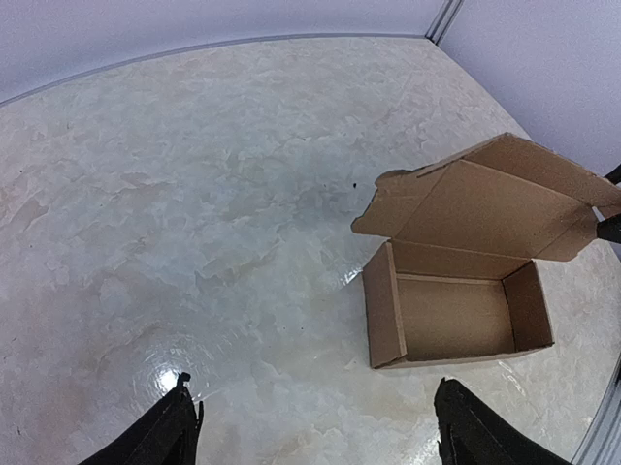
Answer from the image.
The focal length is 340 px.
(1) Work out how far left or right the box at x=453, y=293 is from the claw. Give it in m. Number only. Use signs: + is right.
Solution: 0.141
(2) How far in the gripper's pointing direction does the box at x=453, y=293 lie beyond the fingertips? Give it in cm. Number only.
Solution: 19.7
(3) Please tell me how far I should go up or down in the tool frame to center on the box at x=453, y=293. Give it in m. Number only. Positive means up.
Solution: -0.106
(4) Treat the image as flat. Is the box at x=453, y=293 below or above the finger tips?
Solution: above
